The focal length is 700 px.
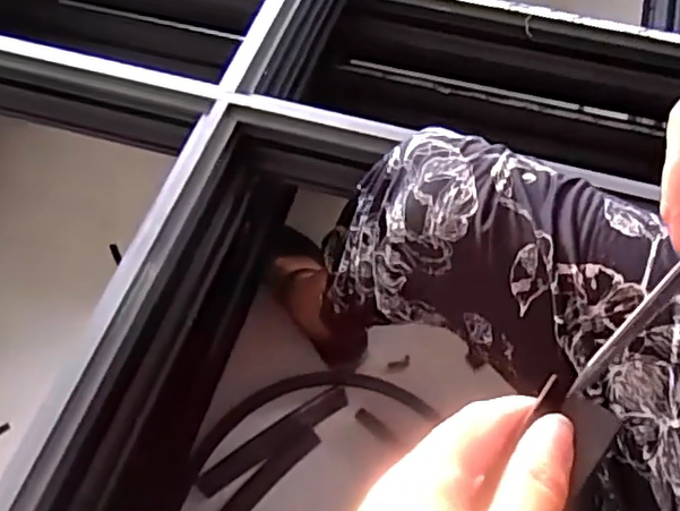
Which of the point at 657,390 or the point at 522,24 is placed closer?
the point at 657,390

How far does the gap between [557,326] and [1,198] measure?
88.7 cm

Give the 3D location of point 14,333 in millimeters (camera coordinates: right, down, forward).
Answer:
(-474, 114, 1094)

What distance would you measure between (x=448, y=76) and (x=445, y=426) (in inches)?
33.12

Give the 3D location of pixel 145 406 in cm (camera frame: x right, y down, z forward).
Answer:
(-17.4, 13.7, 66.5)

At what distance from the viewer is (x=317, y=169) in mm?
757

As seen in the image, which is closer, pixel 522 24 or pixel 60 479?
pixel 60 479

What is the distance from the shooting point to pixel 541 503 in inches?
8.77

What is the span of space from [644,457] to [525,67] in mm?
623

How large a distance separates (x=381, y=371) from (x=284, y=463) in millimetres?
175

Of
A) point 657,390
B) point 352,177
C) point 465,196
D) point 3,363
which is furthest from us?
point 3,363

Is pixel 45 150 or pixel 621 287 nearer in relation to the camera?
pixel 621 287

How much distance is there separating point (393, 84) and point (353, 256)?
0.470 metres

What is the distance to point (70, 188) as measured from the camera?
1083 mm

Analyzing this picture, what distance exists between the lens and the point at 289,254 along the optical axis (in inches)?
40.12

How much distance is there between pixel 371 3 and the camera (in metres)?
0.930

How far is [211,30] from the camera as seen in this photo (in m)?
1.113

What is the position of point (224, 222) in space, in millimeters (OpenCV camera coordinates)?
(-113, -33, 715)

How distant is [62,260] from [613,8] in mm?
1084

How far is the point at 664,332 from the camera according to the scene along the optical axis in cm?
42.6

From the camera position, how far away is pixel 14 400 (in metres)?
1.006

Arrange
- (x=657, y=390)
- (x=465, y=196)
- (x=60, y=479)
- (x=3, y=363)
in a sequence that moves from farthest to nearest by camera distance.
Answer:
1. (x=3, y=363)
2. (x=60, y=479)
3. (x=465, y=196)
4. (x=657, y=390)

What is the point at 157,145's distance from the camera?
2.639ft
